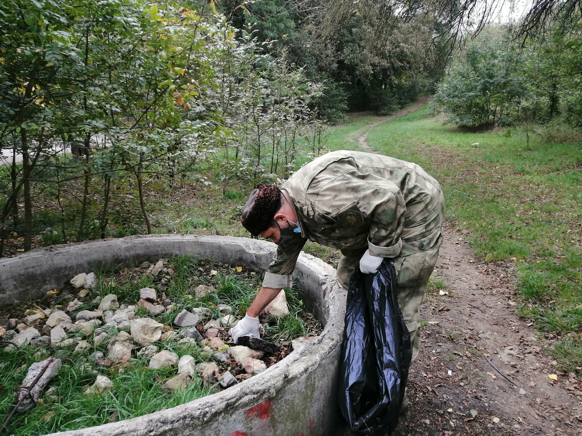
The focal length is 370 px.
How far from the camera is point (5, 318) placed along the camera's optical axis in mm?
2615

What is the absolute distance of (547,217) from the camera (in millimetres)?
5305

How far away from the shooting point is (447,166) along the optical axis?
924cm

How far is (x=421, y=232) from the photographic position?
2.03m

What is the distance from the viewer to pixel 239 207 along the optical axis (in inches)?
191

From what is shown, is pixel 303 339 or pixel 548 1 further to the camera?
pixel 548 1

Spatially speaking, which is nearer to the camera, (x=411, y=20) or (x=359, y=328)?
(x=359, y=328)

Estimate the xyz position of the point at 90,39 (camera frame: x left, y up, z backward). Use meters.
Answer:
(1.50, 1.33, -2.73)

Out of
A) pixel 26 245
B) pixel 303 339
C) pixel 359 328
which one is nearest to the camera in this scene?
pixel 359 328

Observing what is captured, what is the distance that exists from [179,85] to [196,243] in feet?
4.53

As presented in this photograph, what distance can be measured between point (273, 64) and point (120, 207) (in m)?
4.10

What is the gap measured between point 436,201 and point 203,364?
1.63 meters

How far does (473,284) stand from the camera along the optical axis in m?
4.03

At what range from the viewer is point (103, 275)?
3014 millimetres

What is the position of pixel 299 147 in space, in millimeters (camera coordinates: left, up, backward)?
(-171, 1445, -7543)

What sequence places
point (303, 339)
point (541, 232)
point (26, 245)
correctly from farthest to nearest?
point (541, 232) > point (26, 245) > point (303, 339)

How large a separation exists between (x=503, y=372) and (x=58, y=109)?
3754 millimetres

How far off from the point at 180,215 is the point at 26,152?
247 centimetres

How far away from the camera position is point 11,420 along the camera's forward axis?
5.69 ft

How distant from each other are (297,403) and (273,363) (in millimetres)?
576

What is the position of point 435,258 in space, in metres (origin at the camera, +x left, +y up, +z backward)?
(-0.82, -0.23, -2.08)

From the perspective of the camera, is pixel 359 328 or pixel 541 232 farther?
pixel 541 232

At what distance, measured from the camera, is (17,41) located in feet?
7.66
